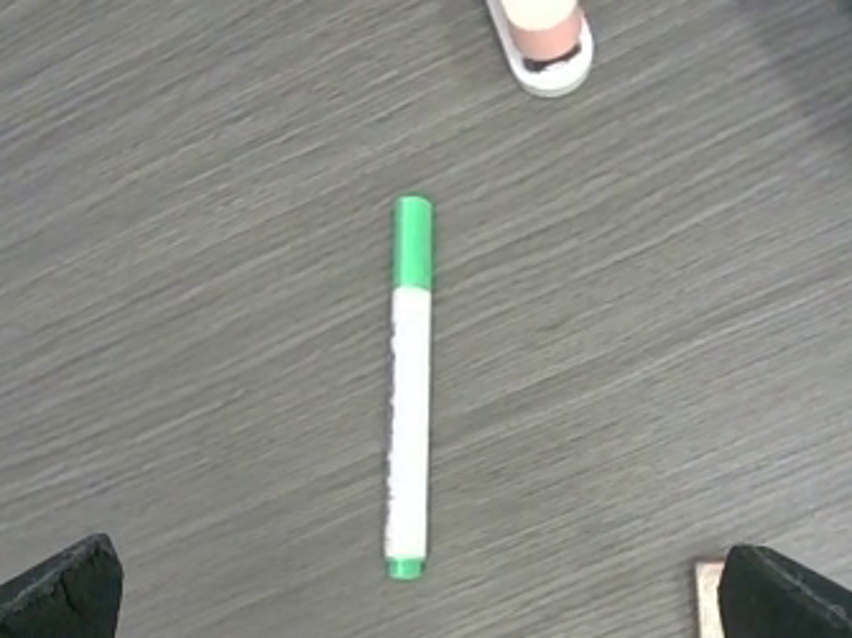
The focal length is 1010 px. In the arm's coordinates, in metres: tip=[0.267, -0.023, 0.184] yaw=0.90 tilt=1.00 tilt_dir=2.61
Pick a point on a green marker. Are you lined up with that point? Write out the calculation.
Green marker: pixel (411, 220)
Spot straight below the gripper: (544, 548)
Offset right in the picture ≈ -0.041 m
Offset up in the picture ≈ 0.104 m
Picture right, in the arm's axes = (cos(yaw), sin(yaw)) = (cos(0.90), sin(0.90)) = (0.622, 0.783)
Picture up, in the arm's axes = (-sin(yaw), cos(yaw)) = (-0.783, 0.622)
Move = offset right × picture right + offset up × picture up = -0.041 × (0.622, 0.783) + 0.104 × (-0.783, 0.622) = (-0.107, 0.033) m
Goal = tip + move = (0.267, -0.023) + (-0.107, 0.033) = (0.160, 0.010) m
Distance to move = √((-0.107)² + 0.033²) = 0.112 m
Lined up (within 0.02 m)? 0.112 ≥ 0.02, so no
